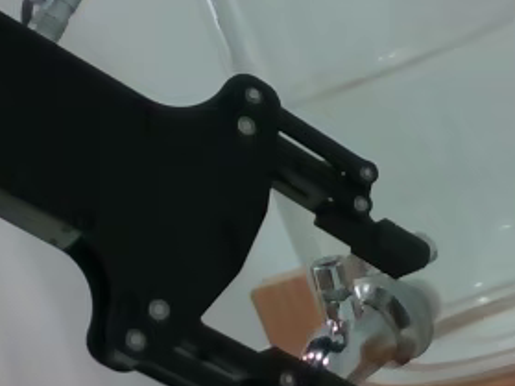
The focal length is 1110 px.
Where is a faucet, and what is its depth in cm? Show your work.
Location: (377, 325)
Edge pixels: (321, 305), (424, 350)
Size in pixels = sqrt((424 - 321)^2 + (350 - 305)^2) = 112 px
Physical size: about 4.3 cm
Distance from the camera = focal length * physical size / size in pixels = 1110 * 4.3 / 112 = 42.6 cm
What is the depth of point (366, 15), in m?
0.39
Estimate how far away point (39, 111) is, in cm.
28.3
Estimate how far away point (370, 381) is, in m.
0.45
